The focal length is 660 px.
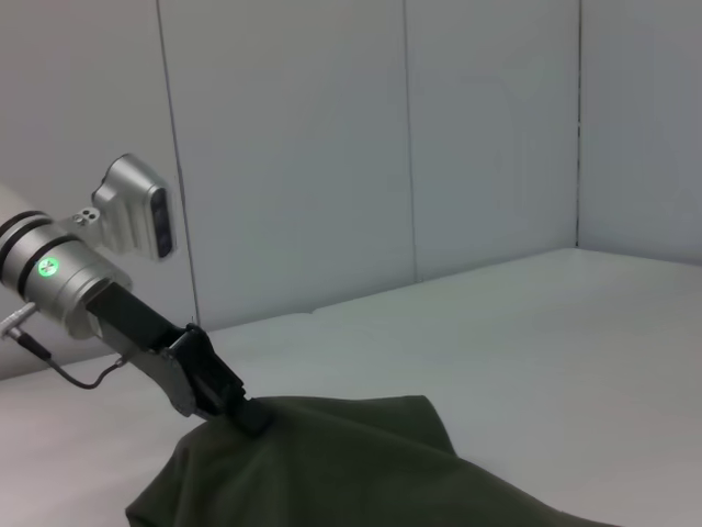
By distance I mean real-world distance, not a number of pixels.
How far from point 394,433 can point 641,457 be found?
0.643 feet

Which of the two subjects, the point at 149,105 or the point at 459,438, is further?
the point at 149,105

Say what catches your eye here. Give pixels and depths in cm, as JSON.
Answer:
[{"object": "shirt", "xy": [328, 467], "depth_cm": 50.5}]

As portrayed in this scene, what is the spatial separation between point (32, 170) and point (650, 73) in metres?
0.960

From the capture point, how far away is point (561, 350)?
0.775 m

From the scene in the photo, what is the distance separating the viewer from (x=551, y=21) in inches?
46.83

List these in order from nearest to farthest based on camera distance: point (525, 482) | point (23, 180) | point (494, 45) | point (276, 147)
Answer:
point (525, 482) < point (23, 180) < point (276, 147) < point (494, 45)

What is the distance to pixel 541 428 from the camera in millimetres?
591

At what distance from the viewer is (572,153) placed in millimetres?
1278

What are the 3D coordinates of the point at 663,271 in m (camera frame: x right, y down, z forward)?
(0.502, 0.010, 1.102)

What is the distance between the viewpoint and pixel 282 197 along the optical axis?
3.209 feet

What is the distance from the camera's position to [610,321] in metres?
0.872

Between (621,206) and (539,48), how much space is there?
32.2cm

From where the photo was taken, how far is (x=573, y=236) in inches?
52.25

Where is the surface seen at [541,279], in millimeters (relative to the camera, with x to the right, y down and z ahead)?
(304, 23, 1101)

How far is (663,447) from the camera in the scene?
0.546 m

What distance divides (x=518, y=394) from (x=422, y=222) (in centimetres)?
50.9
